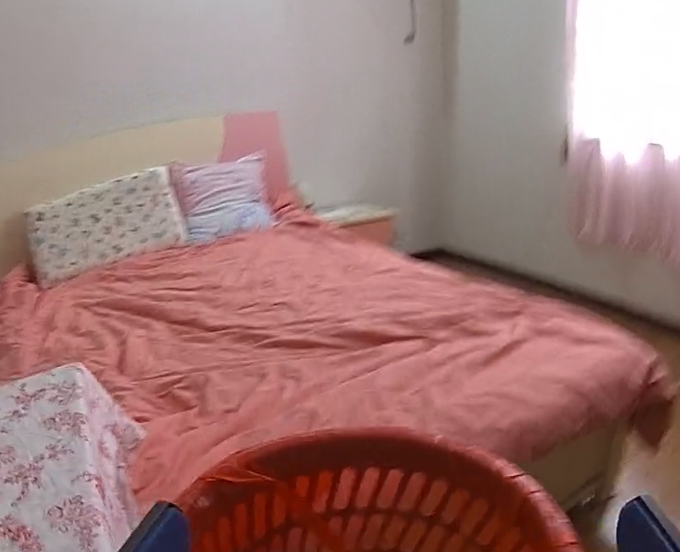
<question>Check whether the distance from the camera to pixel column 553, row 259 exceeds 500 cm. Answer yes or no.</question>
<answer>No.</answer>
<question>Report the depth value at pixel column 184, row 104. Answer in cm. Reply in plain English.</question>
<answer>The estimated depth of pixel column 184, row 104 from the camera is 238.6 cm.</answer>
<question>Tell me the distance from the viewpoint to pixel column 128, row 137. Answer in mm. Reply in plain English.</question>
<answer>The range from the camera to pixel column 128, row 137 is 2211 mm.</answer>
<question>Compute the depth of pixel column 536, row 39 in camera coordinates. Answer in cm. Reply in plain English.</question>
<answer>From where the picture was taken, pixel column 536, row 39 is about 250.0 cm away.</answer>
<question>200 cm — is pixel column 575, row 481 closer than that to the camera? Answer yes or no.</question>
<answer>Yes.</answer>
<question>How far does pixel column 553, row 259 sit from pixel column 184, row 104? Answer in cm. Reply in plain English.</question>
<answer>The direct distance between pixel column 184, row 104 and pixel column 553, row 259 works out to 207.8 cm.</answer>
